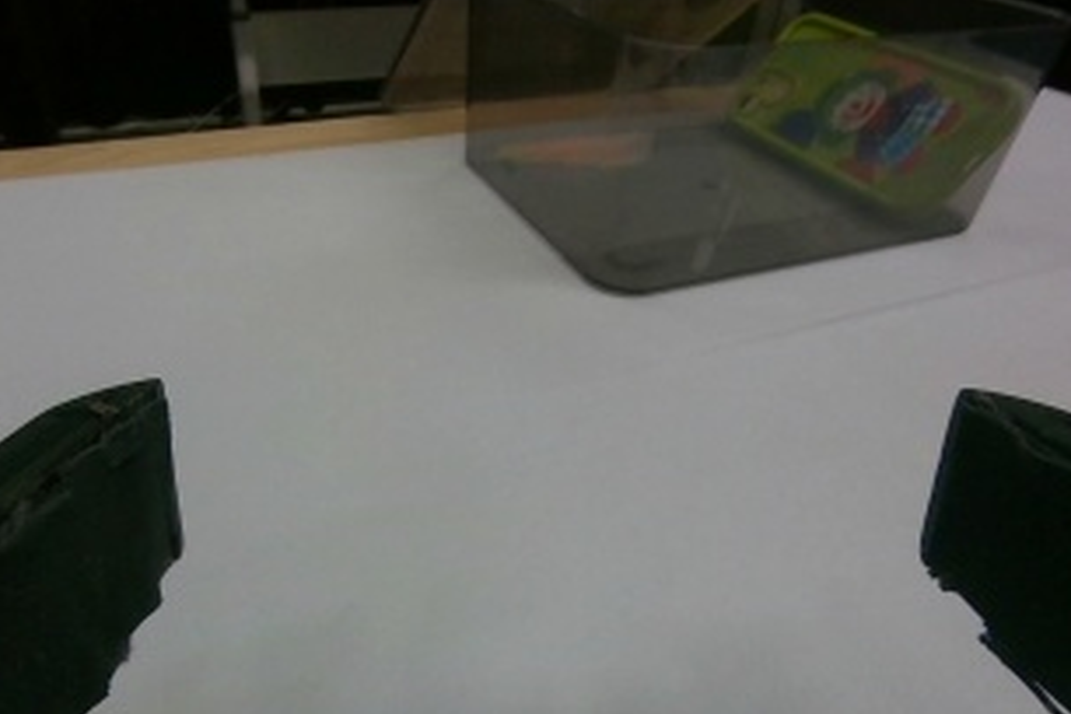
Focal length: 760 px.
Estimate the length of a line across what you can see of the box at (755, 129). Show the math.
Actual size ≈ 25.3 cm
Edge pixels: (470, 129), (1016, 129)
Size in pixels = 1016 − 470 = 546 px
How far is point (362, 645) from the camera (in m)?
0.182
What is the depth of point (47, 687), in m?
0.064
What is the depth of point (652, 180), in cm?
28.2
